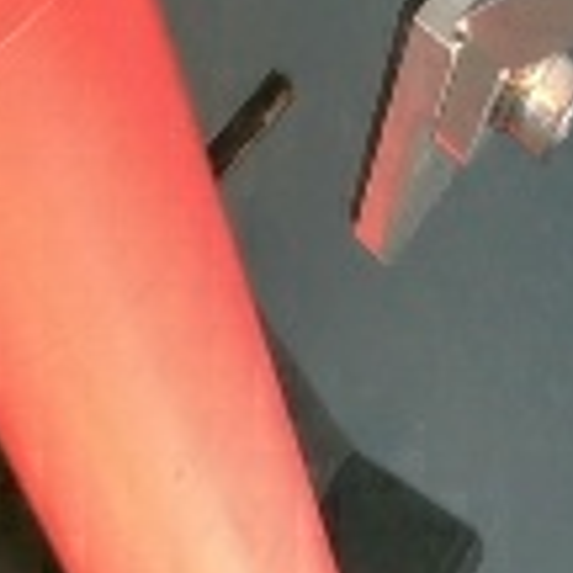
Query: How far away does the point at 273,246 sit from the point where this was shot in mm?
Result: 259 mm.
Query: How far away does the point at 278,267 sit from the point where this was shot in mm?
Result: 259 mm.
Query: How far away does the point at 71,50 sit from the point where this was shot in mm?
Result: 113 mm.
